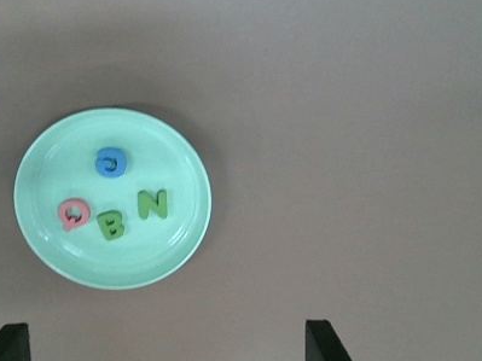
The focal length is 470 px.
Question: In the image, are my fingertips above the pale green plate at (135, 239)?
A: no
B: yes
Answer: A: no

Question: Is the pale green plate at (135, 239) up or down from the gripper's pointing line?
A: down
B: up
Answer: A: down

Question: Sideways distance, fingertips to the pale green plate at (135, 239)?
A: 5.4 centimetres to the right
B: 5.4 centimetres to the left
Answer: B: 5.4 centimetres to the left

